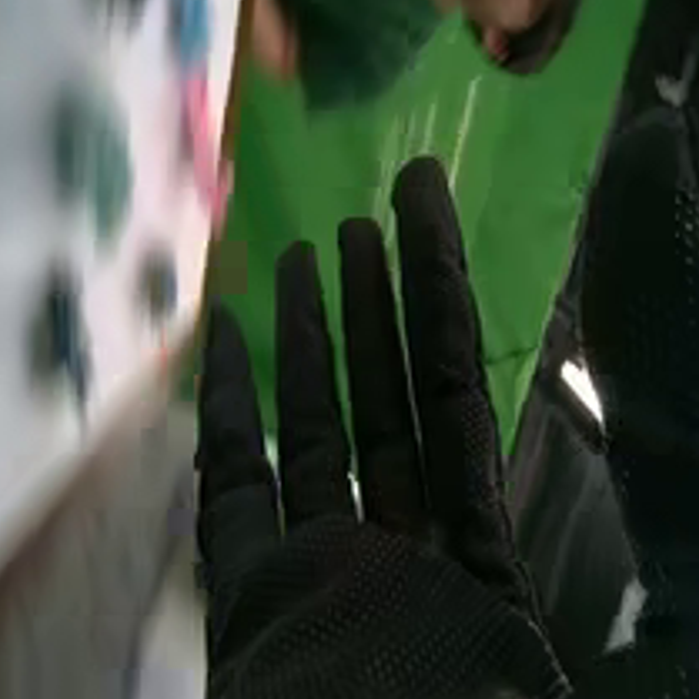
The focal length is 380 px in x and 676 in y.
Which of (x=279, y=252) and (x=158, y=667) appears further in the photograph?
(x=158, y=667)

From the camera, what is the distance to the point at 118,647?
177.4 cm

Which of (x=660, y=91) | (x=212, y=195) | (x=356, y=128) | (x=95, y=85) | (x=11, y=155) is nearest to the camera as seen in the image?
(x=11, y=155)

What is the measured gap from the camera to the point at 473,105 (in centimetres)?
134.7

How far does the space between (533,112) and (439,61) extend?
14.31 inches

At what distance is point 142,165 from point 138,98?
28 mm

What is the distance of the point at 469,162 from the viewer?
1.37m

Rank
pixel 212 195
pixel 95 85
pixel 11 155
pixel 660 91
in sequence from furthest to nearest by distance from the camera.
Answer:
pixel 660 91 > pixel 212 195 > pixel 95 85 > pixel 11 155

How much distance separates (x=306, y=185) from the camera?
4.544ft

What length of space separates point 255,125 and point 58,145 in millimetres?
1232

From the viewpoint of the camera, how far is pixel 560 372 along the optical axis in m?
2.48

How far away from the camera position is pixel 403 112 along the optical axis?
4.416ft

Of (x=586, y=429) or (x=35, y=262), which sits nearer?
(x=35, y=262)

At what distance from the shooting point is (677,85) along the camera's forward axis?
2078 mm

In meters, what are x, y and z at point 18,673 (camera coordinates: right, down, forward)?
(-1.004, 0.554, 1.168)

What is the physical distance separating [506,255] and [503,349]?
0.21 m

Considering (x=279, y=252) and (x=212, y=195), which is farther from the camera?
(x=279, y=252)

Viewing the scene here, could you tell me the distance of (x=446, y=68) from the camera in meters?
1.32

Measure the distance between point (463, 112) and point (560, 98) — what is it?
35.6cm

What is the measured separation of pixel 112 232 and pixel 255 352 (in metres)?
1.32

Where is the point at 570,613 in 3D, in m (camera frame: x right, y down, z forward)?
(1.255, 0.845, 2.107)

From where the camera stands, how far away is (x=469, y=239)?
55.38 inches

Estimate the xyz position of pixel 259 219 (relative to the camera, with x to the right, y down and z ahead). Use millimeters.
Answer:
(-335, -273, 1411)
